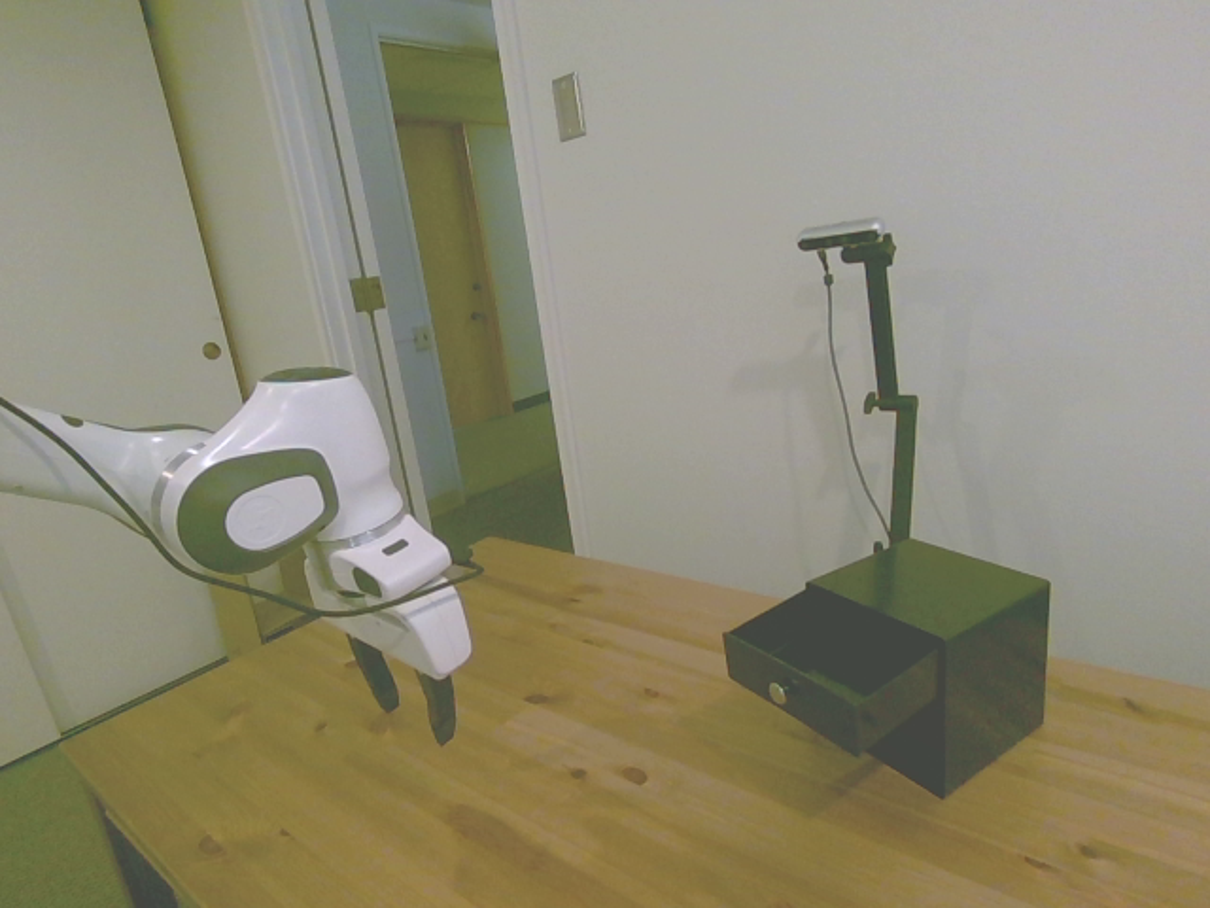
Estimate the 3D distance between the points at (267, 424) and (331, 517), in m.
0.082
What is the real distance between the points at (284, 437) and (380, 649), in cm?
26.5
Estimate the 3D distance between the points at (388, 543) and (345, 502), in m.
0.050
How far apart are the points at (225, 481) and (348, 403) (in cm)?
10.9
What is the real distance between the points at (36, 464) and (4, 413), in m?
0.041
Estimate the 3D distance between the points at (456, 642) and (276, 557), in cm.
15.6
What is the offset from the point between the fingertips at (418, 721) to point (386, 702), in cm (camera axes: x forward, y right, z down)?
1.9, -3.6, -1.2
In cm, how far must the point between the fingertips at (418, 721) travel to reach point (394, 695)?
4.2
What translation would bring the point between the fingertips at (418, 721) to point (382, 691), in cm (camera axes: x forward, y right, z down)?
1.4, -3.8, -2.4
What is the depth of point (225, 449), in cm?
52.5
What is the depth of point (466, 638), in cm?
61.5
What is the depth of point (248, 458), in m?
0.521
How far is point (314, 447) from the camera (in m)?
0.557
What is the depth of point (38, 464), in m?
0.518
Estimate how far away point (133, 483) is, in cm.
56.1
